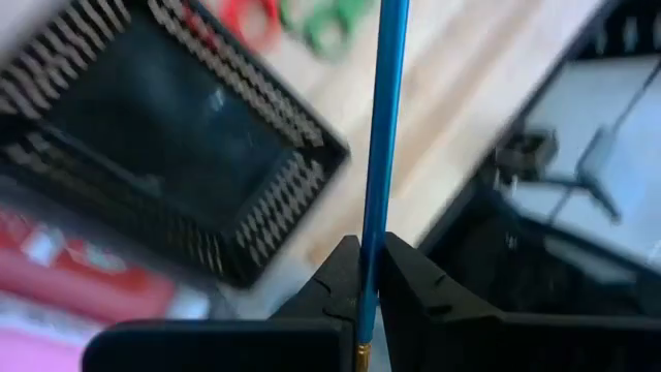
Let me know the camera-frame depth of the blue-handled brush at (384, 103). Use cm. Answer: About 7.0 centimetres
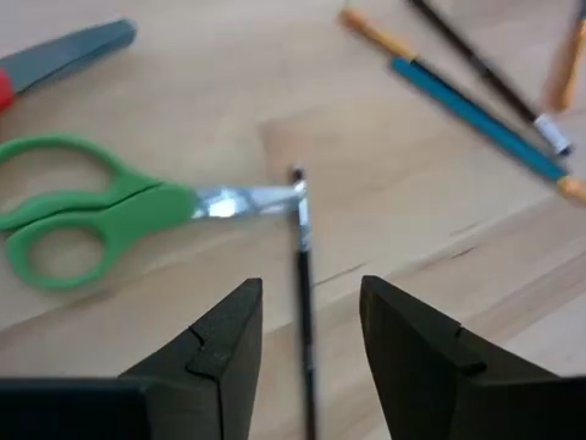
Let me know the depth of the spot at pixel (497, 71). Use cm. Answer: About 22.2 centimetres
